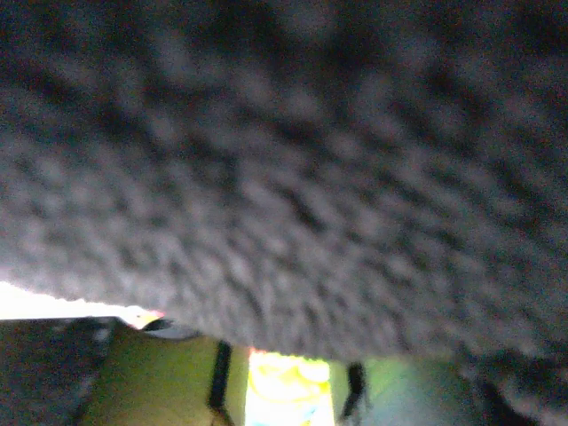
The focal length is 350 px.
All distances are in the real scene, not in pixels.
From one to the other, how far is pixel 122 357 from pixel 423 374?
0.029 m

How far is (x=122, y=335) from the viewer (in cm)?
3.3

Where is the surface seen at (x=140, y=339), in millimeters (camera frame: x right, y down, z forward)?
(-15, 12, 34)

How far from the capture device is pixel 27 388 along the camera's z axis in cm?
3.0

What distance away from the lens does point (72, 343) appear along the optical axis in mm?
33

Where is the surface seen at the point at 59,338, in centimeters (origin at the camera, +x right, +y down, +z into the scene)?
(-2.2, 1.2, 3.3)

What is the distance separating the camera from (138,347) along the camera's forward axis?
0.034 metres

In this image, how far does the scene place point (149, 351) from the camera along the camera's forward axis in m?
0.036

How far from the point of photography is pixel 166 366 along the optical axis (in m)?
0.041

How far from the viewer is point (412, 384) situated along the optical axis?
0.037 m

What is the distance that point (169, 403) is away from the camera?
0.138 feet

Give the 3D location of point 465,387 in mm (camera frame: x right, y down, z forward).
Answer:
(16, 15, 30)

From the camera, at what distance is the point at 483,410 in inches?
1.14
